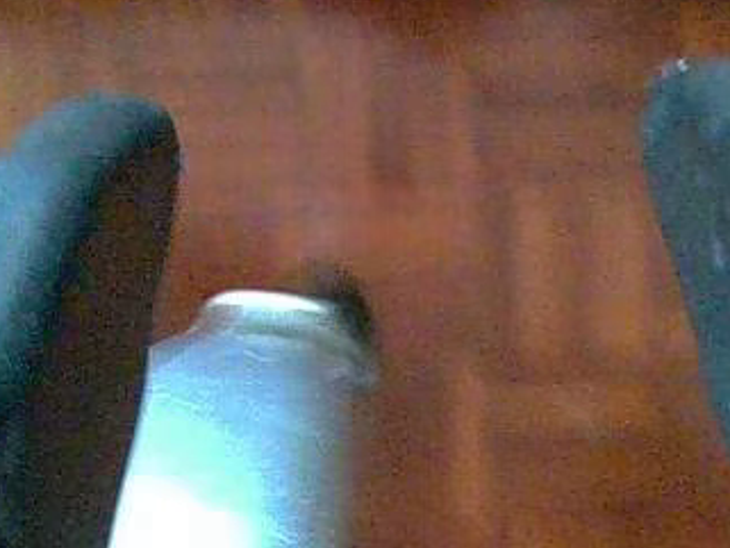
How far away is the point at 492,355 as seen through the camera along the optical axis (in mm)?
683

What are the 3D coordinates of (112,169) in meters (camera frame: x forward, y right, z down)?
(0.075, -0.020, -0.009)

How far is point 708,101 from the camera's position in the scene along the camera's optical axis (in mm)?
81

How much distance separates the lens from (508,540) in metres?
0.702

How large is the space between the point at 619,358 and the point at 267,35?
35.0 cm

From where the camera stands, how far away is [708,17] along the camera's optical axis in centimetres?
65.2

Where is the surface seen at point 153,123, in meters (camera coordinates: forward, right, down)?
(0.088, -0.020, -0.014)

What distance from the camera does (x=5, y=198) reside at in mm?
67

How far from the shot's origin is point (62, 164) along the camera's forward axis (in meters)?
0.071

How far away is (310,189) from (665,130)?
23.00 inches

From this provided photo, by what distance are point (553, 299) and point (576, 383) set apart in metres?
0.065

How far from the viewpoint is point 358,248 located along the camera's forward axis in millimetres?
674

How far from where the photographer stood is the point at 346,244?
2.211 feet

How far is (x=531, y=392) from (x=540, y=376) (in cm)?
1.4

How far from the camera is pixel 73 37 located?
65.5cm

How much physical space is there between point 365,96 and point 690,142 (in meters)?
0.589

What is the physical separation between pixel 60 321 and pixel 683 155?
58mm

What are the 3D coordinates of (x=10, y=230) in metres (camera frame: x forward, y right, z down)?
(0.065, -0.025, -0.003)
